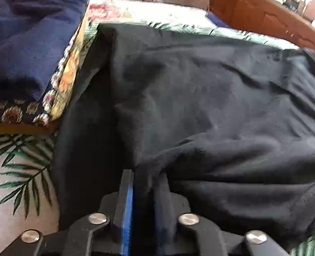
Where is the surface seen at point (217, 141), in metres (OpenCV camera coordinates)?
(0.048, 0.011, 0.172)

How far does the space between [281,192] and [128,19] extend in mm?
1078

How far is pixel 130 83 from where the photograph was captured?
0.653ft

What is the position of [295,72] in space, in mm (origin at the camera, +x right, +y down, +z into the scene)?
(234, -92, 311)

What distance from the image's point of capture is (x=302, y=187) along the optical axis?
0.512 ft

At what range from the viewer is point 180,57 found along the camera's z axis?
23.9cm

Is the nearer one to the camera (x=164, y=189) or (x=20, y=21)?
(x=164, y=189)

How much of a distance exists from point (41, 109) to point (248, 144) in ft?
0.533

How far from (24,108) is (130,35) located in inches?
6.84

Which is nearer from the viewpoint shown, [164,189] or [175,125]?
[164,189]

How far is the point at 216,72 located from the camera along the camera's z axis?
245 millimetres

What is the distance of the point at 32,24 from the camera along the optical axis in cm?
15.2

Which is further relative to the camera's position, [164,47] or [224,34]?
[224,34]

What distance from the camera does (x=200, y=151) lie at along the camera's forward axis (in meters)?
0.146

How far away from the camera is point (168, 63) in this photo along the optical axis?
0.221 m

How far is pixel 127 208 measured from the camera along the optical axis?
0.087 metres

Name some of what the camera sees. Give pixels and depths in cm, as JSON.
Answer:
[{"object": "folded navy cloth", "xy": [8, 31], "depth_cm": 14.2}]

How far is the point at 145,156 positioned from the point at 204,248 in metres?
0.088
